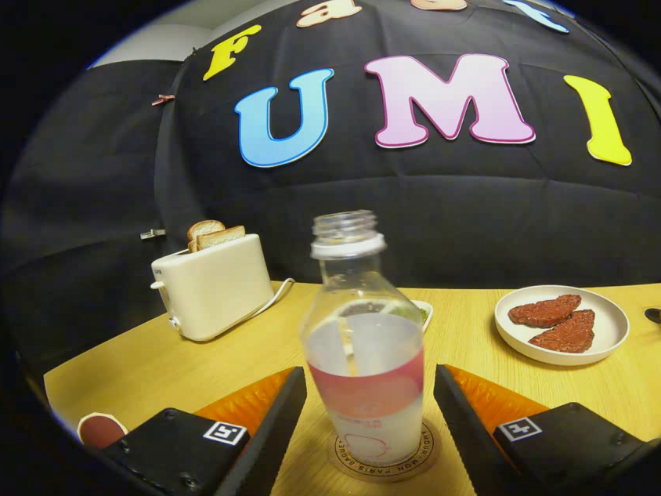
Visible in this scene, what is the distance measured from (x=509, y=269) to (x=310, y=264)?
468 mm

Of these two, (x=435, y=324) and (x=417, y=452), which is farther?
(x=435, y=324)

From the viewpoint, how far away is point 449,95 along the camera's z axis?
40.2 cm

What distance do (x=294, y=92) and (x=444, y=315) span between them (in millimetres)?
686

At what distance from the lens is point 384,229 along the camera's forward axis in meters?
0.534

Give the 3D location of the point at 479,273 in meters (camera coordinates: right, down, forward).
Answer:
(0.303, 0.057, 0.459)

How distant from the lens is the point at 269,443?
2.70 inches

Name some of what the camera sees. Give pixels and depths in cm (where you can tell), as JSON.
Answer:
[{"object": "bottle", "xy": [366, 351], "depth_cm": 9.4}, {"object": "cream toaster", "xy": [214, 284], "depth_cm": 40.7}, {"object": "white plate", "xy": [609, 327]}, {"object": "counter", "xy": [178, 367], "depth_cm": 30.1}, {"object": "round coaster", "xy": [428, 451], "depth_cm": 11.3}]

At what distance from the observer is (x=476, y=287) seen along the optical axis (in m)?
0.466

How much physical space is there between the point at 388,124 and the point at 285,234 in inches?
15.66

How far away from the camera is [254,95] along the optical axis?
62.3 centimetres

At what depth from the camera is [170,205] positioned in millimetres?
889

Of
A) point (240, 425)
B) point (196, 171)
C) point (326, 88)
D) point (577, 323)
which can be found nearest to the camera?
point (240, 425)

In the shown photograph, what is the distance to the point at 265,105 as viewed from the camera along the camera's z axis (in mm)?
611

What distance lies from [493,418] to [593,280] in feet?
1.862

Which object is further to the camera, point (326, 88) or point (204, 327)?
point (326, 88)

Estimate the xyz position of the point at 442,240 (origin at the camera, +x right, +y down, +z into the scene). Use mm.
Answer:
(225, -19, 482)

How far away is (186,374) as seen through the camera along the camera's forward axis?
278 mm
